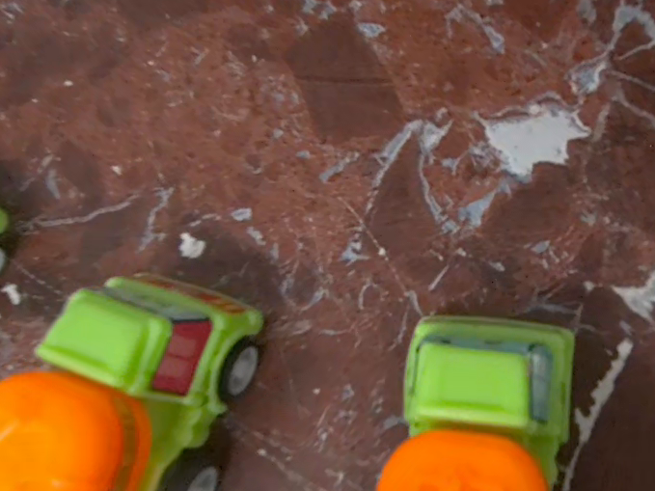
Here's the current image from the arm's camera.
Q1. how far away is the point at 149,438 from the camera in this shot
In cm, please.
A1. 12.5 centimeters

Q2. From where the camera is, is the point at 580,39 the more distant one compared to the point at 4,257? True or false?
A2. False

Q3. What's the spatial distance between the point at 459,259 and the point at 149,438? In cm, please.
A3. 6.4 centimeters

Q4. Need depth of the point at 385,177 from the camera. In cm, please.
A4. 14.4 centimeters

